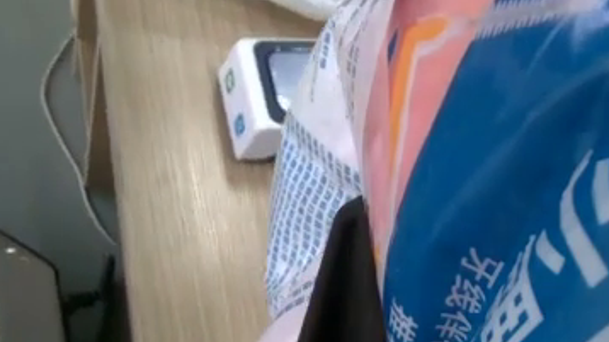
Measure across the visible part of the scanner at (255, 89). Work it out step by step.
Physical size ≈ 10.6 cm
Endpoints: (233, 154), (274, 38)
Apparent size = √((274 - 233)² + (154 - 38)²) = 123 px
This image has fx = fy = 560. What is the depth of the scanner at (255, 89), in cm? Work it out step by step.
Depth = focal length × physical size / apparent size = 560 × 10.6 / 123 = 48.3 cm
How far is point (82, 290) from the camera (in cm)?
108.0
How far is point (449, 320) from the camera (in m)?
0.069
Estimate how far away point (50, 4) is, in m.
1.269
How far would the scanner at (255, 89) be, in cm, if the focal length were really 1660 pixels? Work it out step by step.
Depth = focal length × physical size / apparent size = 1660 × 10.6 / 123 = 143.1 cm
